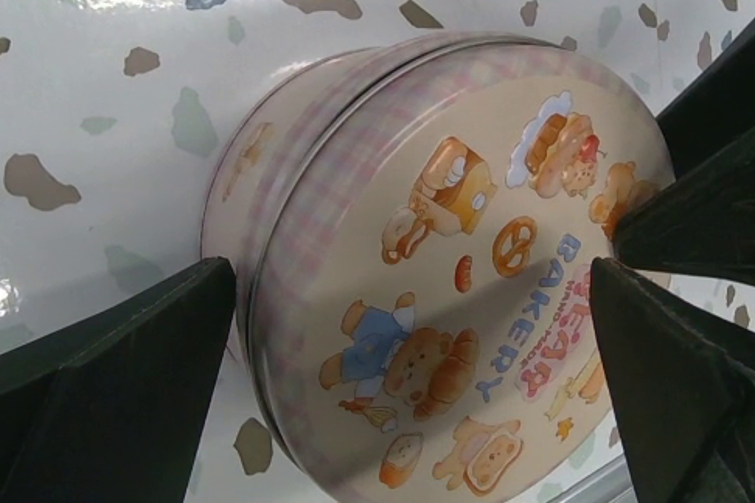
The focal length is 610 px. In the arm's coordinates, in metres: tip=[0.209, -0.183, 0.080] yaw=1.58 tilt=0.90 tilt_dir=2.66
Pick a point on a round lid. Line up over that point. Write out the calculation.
Round lid: pixel (426, 362)
Going straight down, the gripper lands at: (411, 269)
Gap right in the picture ≈ 0.001 m
Gap up in the picture ≈ -0.022 m
Picture right, in the arm's axes = (cos(yaw), sin(yaw)) = (cos(1.58), sin(1.58)) = (-0.009, 1.000)
Picture up, in the arm's axes = (-sin(yaw), cos(yaw)) = (-1.000, -0.009)
Move = gap right · picture right + gap up · picture up = 0.001 · (-0.009, 1.000) + (-0.022) · (-1.000, -0.009) = (0.022, 0.001) m
Goal = tip + move = (0.209, -0.183) + (0.022, 0.001) = (0.231, -0.182) m
Distance to move = √(0.022² + 0.001²) = 0.022 m
Already lined up (within 0.02 m)? 0.022 ≥ 0.02, so no
